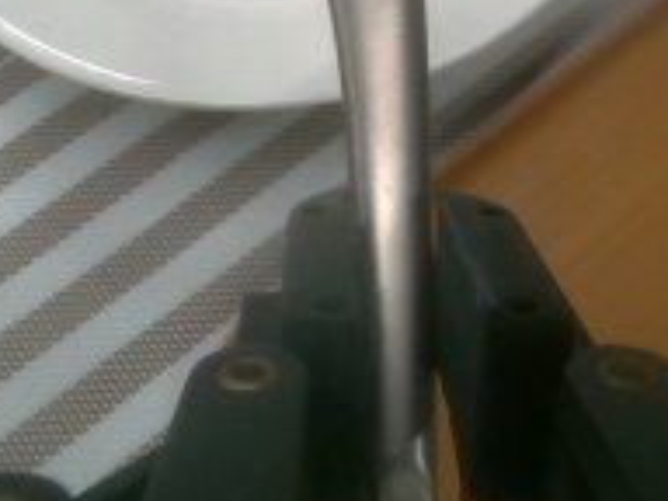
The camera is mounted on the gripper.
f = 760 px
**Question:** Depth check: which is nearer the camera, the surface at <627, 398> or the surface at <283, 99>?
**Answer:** the surface at <627, 398>

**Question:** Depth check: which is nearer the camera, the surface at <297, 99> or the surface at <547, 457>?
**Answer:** the surface at <547, 457>

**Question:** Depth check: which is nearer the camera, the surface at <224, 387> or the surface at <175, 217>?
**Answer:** the surface at <224, 387>

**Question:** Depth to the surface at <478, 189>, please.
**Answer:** about 20.0 cm

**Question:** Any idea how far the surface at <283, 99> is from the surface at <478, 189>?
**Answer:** about 5.9 cm

